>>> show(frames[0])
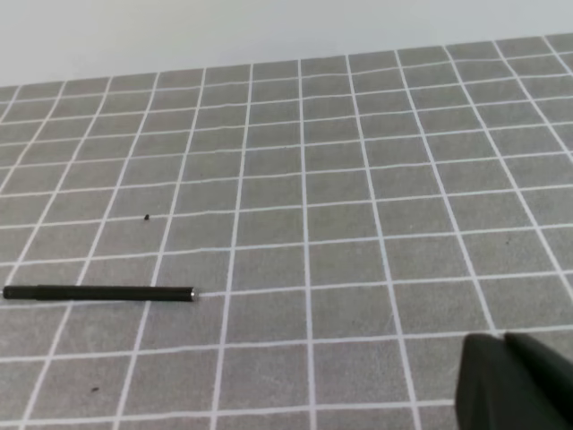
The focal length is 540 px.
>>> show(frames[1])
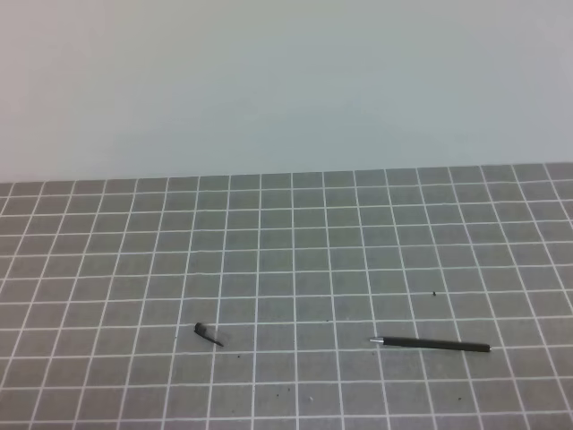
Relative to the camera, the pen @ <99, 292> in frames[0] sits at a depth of 34.7 centimeters.
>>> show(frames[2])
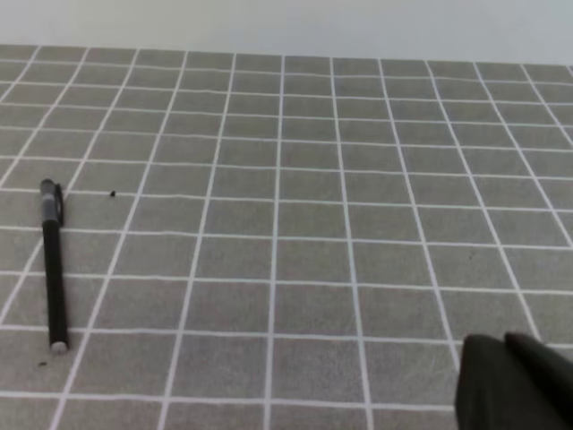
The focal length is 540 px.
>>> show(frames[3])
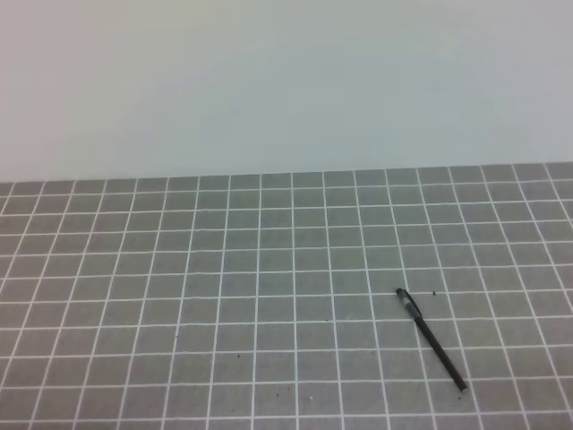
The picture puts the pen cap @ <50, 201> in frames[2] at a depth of 37.2 centimeters.
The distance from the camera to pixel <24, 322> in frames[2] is 30.2 centimeters.
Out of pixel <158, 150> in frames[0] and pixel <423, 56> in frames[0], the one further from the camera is pixel <423, 56> in frames[0].
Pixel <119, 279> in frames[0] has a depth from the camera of 35.6 centimeters.
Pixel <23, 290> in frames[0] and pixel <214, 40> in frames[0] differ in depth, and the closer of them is pixel <23, 290> in frames[0].
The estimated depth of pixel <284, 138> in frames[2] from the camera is 46.5 centimeters.
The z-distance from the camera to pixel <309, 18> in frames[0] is 55.5 centimeters.
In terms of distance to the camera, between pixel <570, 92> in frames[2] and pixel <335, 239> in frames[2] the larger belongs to pixel <570, 92> in frames[2].
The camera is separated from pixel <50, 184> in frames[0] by 43.8 centimeters.
